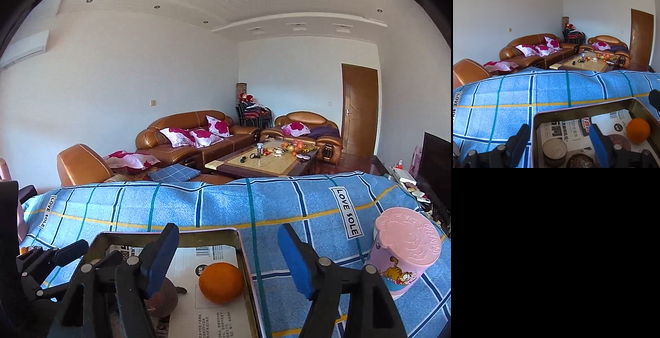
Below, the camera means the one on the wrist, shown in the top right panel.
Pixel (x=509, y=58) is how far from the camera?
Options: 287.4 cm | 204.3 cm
204.3 cm
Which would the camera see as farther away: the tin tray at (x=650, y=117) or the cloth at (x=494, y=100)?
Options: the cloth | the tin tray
the cloth
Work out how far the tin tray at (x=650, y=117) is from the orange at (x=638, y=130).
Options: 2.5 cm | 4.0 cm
4.0 cm
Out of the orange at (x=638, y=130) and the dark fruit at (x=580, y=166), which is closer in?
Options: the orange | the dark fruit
the dark fruit
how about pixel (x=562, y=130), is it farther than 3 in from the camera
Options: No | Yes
Yes
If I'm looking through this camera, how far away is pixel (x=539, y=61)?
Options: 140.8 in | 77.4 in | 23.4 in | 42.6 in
77.4 in
